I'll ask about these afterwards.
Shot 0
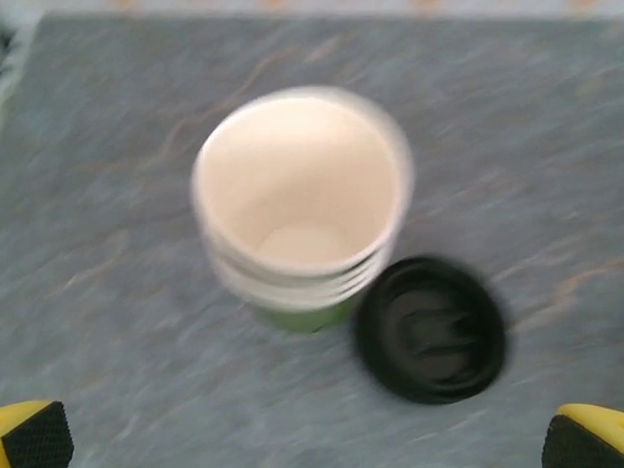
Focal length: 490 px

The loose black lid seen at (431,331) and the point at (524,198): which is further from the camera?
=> point at (524,198)
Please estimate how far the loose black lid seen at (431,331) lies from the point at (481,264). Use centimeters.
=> 8.0
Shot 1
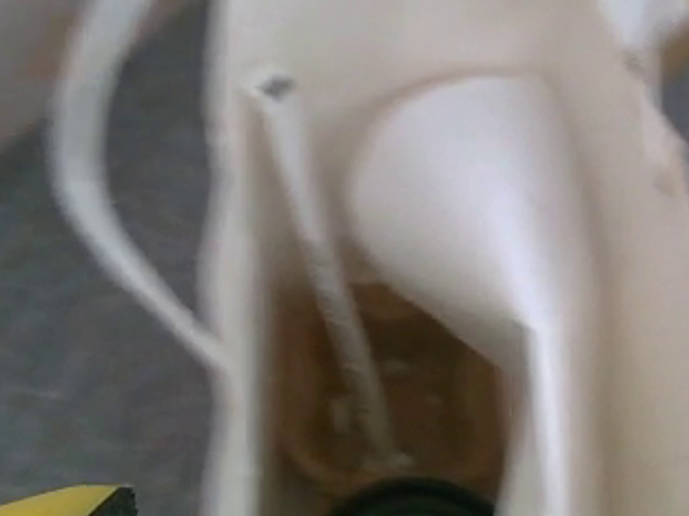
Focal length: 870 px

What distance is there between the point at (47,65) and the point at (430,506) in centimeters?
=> 37.0
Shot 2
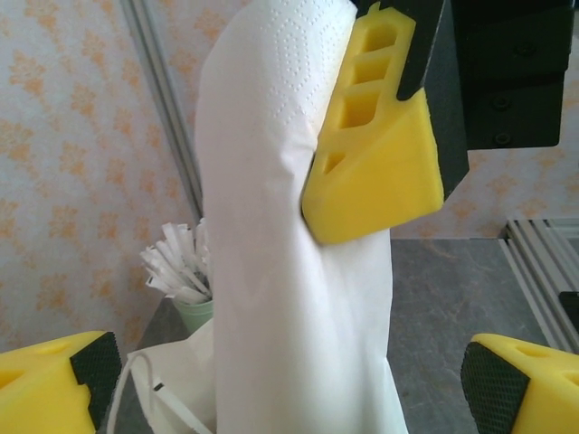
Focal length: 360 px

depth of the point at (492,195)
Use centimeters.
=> 77.6
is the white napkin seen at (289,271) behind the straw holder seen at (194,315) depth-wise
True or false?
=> False.
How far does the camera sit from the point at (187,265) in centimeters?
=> 55.5
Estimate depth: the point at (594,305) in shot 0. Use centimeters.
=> 34.4
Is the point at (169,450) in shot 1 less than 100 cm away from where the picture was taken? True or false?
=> True.
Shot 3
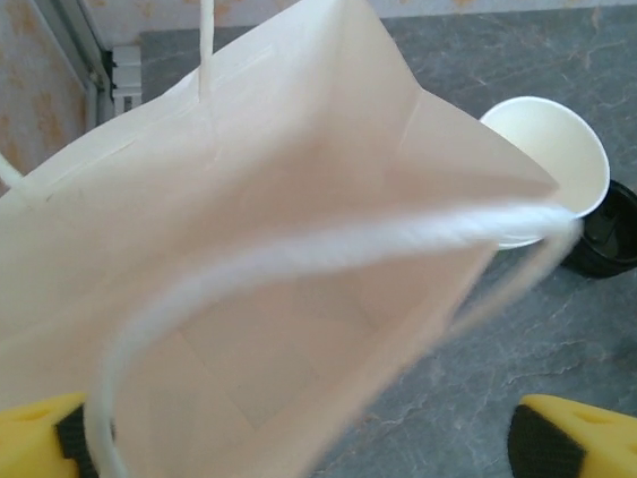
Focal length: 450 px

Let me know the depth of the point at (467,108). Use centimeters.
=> 49.3
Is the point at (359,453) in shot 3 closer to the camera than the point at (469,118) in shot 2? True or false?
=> False.
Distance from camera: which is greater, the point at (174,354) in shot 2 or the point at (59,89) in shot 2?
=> point at (59,89) in shot 2
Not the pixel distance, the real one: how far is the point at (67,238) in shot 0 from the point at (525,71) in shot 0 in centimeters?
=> 41.1
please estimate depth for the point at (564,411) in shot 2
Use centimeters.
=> 6.1
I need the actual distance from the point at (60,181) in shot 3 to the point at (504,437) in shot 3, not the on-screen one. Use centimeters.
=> 37.9
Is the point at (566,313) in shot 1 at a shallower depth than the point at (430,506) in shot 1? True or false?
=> True.
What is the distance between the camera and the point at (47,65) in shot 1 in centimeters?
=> 54.0
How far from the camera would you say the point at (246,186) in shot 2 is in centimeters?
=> 9.0
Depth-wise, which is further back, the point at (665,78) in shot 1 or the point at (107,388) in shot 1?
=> point at (665,78) in shot 1
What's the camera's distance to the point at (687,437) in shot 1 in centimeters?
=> 22.0
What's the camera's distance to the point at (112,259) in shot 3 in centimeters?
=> 20.2
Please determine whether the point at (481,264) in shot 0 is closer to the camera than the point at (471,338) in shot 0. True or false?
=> False.
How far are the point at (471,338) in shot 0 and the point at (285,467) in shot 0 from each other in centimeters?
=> 14.1
